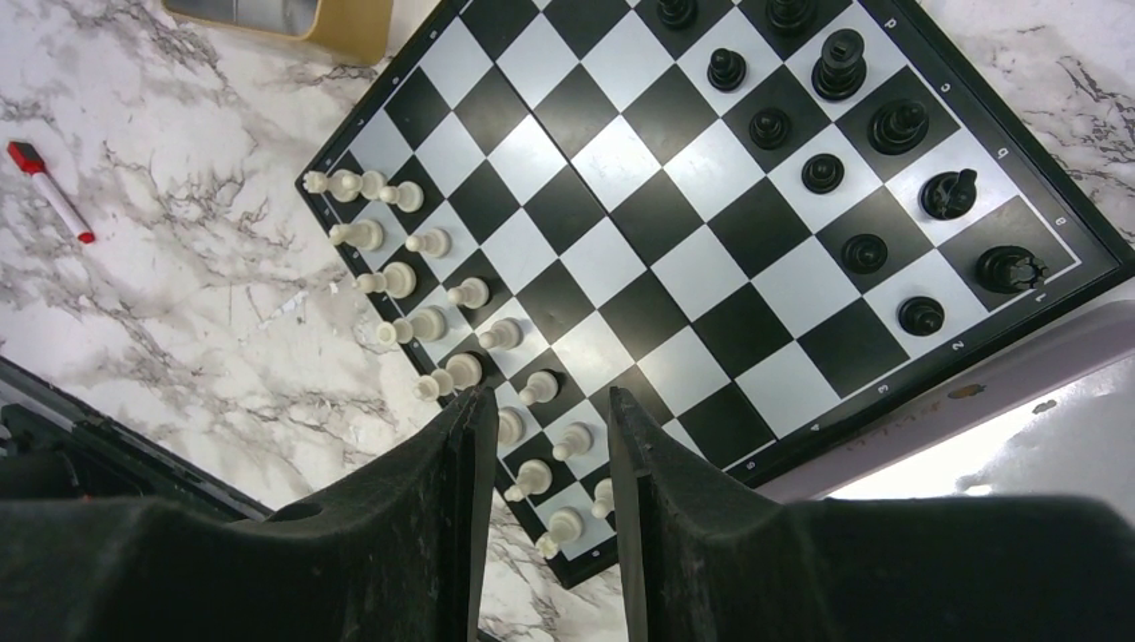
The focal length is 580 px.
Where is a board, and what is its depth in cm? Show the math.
Pixel: (644, 234)
Opposite edges: (409, 357), (950, 44)
Size in pixels = √((950 - 409)² + (357 - 44)²) = 625 px
Actual size ≈ 28.6 cm
Distance from the camera = focal length · actual size / size in pixels = 580 · 28.6 / 625 = 26.5 cm
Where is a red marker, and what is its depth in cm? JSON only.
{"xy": [64, 213], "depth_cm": 44.6}
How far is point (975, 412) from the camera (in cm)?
20.5
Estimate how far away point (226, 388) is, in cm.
41.7
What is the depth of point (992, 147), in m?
0.212
